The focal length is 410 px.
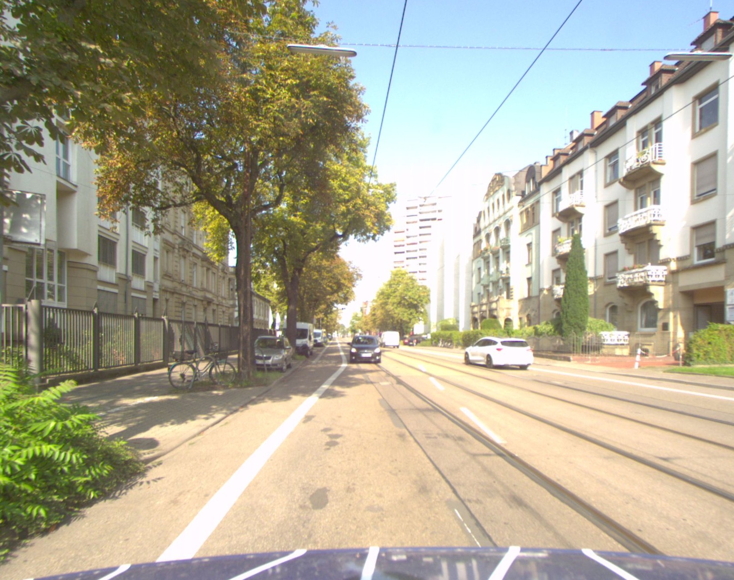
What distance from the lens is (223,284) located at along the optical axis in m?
47.1

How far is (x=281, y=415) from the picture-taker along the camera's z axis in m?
8.49

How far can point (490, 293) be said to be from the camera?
5086 centimetres

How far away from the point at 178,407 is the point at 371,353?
13.2m

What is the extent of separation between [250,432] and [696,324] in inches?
1008

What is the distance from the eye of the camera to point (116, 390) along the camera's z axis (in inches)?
433

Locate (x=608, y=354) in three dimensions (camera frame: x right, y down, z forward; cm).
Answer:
(1479, 398, 2491)

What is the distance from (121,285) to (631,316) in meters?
31.6

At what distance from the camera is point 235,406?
948 centimetres

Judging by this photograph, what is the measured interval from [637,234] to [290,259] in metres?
21.5

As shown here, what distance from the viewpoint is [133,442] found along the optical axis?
6268 millimetres

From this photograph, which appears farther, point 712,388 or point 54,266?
point 54,266

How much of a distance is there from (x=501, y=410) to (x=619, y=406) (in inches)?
118

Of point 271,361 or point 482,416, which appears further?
point 271,361

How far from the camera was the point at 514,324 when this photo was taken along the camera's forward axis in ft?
143

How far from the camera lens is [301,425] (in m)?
7.47

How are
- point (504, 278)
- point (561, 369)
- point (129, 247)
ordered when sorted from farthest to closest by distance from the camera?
point (504, 278) > point (129, 247) > point (561, 369)

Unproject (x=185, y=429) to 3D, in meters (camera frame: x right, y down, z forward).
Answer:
(-3.23, 2.49, 7.21)

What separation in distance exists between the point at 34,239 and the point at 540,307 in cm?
3901

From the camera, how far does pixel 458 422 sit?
725 centimetres

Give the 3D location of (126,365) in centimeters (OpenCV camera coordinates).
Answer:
(-810, 255, 1389)

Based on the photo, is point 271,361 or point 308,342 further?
point 308,342

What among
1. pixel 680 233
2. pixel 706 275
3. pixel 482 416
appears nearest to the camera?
pixel 482 416
